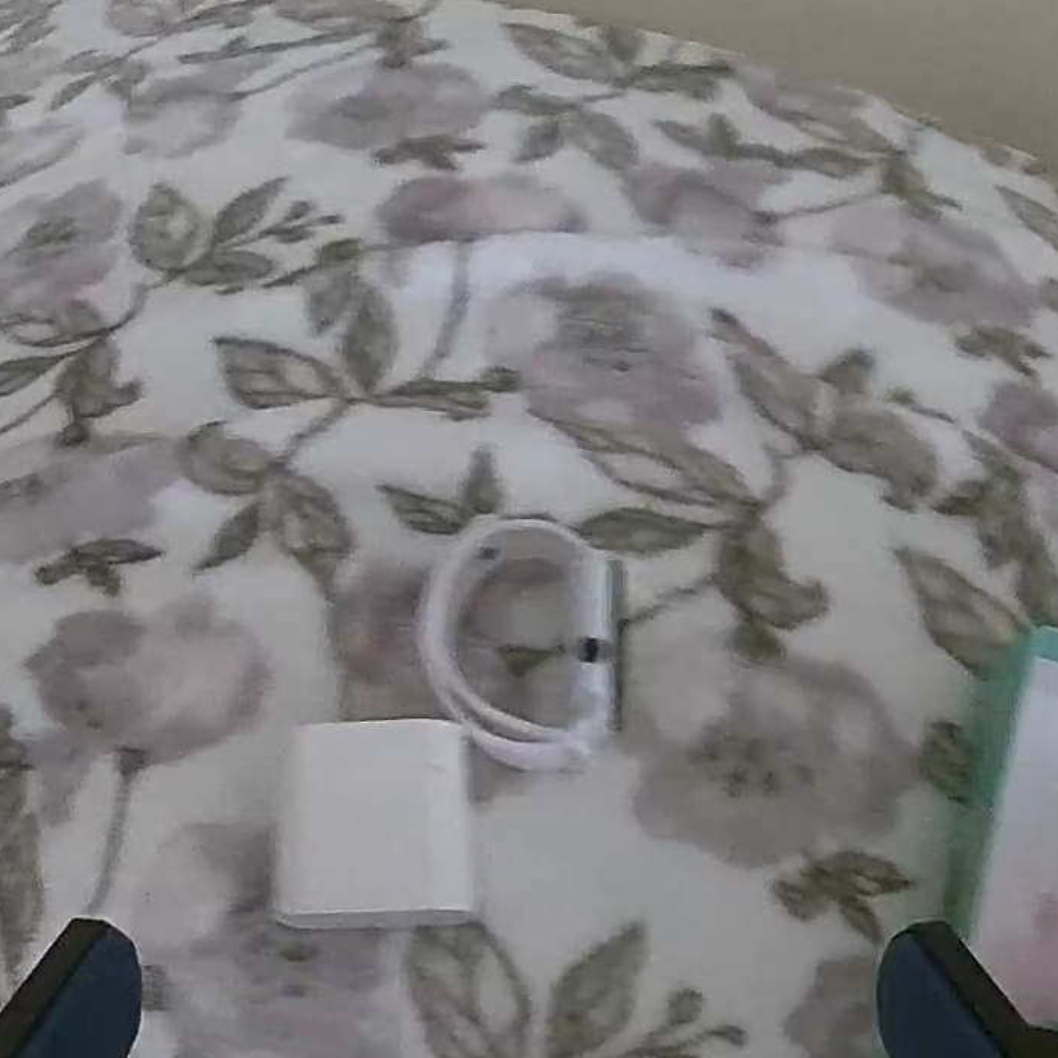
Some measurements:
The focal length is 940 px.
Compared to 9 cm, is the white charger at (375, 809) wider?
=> No
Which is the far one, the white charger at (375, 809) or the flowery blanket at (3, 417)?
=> The flowery blanket
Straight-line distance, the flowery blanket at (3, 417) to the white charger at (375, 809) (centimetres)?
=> 18.9 cm
